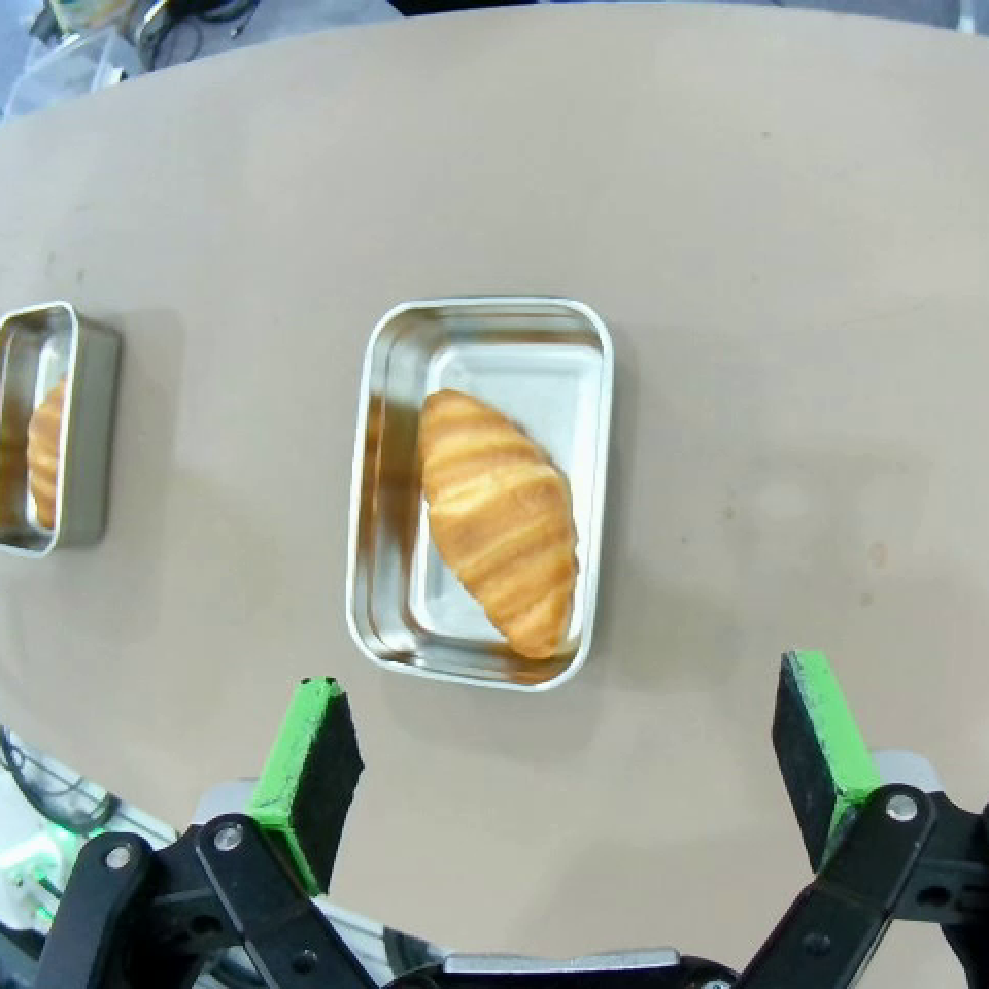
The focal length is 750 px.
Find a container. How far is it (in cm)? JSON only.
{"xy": [534, 359], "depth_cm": 39.3}
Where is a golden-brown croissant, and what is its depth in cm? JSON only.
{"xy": [497, 495], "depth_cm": 34.9}
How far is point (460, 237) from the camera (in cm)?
40.7
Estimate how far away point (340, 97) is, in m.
0.43
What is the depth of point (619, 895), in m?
0.38
